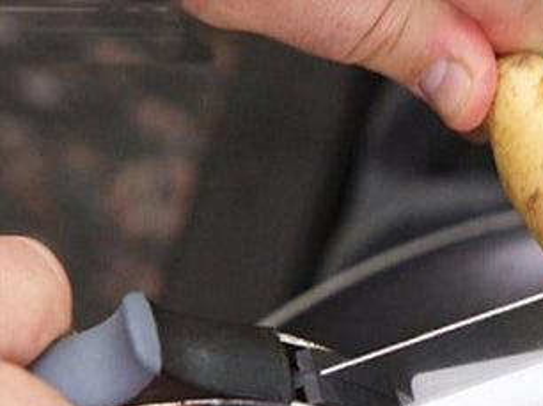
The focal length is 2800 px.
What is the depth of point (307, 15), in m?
0.667
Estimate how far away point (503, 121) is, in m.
0.646
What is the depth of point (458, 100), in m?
0.649
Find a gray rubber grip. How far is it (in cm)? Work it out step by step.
Pixel: (105, 359)
Edges: (57, 389), (157, 325)
Size in pixels = √((157 - 57)² + (389 - 325)²) = 119 px
Real size ≈ 2.3 cm
Depth = focal length × real size / size in pixels = 2800 × 2.3 / 119 = 54.1 cm
